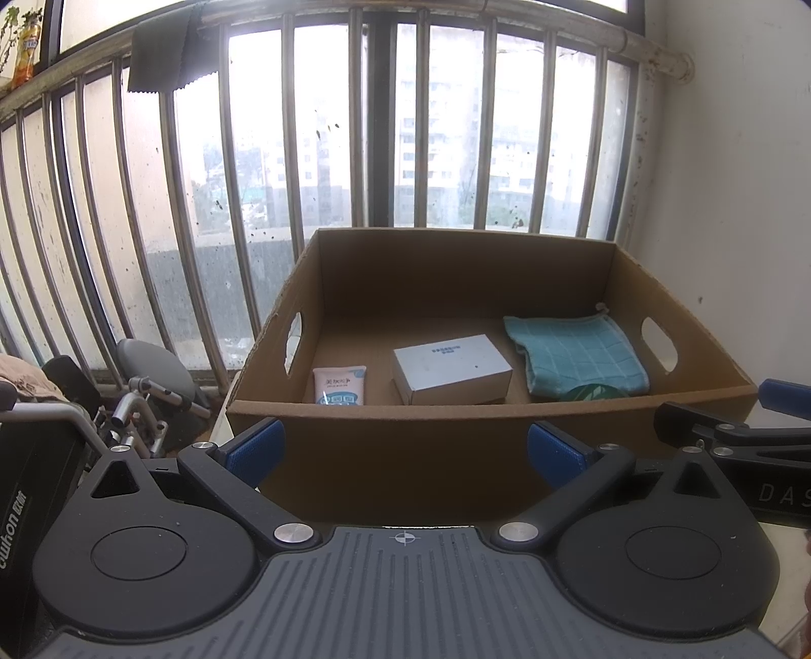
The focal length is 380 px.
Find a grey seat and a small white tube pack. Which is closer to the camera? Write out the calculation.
Grey seat: at (159, 365), depth ≈ 64.8 cm
Small white tube pack: at (338, 387), depth ≈ 34.1 cm
Depths: 34.1 < 64.8
Closer: small white tube pack
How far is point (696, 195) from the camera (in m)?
0.597
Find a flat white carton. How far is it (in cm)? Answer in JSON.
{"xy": [451, 367], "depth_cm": 33.5}
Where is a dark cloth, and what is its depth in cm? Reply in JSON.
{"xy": [162, 55], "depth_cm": 42.3}
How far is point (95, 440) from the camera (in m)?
0.330
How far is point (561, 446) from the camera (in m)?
0.113
